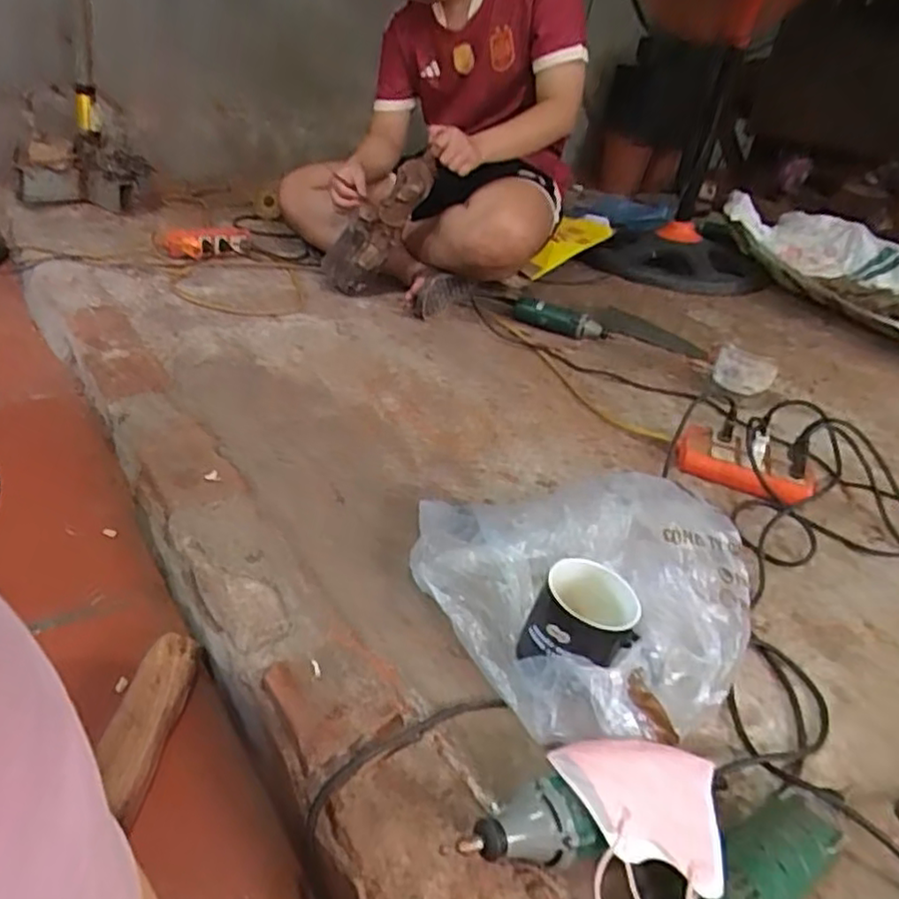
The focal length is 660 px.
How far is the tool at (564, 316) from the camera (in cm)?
140.7
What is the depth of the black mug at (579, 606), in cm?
59.5
